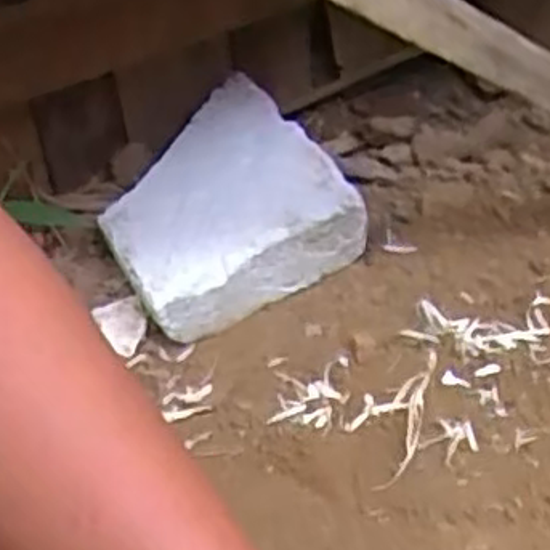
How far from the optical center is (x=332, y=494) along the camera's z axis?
68.4 centimetres

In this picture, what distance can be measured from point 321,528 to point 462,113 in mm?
519

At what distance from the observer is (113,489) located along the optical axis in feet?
0.88

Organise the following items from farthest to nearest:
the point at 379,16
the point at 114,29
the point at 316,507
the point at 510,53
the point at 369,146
1. the point at 369,146
2. the point at 114,29
3. the point at 316,507
4. the point at 510,53
5. the point at 379,16

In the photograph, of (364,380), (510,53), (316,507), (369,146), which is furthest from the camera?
(369,146)

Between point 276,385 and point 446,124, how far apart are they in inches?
15.29

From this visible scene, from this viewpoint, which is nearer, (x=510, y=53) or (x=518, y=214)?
(x=510, y=53)

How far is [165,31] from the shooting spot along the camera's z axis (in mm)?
855

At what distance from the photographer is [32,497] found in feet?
0.87

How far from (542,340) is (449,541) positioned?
19.4 centimetres

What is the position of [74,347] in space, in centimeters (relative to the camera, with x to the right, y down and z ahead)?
(-5.6, 2.0, 27.8)

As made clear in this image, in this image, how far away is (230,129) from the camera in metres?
0.90

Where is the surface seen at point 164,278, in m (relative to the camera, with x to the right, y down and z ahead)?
(-0.090, 0.003, 0.817)

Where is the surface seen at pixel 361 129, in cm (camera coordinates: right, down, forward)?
(8.4, -14.3, 99.0)

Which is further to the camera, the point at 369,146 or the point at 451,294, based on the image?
the point at 369,146

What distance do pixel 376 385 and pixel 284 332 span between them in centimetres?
10.7

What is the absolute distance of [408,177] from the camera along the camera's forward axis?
37.55 inches

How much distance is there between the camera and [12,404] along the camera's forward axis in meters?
0.27

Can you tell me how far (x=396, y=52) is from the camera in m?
1.02

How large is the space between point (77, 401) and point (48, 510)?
1.16 inches

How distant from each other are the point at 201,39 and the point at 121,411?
65.7 centimetres

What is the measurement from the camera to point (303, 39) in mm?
928

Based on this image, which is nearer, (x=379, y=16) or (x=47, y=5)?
(x=379, y=16)
